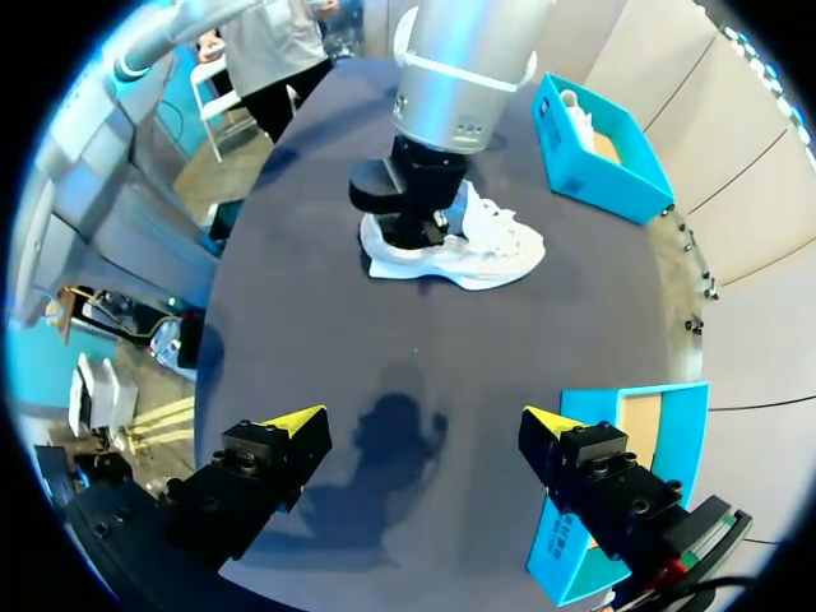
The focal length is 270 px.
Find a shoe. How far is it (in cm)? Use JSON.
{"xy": [497, 251], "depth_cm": 35.7}
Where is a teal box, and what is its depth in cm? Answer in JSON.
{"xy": [633, 190], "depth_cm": 40.5}
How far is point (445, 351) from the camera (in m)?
0.40
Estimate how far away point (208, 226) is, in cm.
84.5
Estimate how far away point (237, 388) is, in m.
0.36
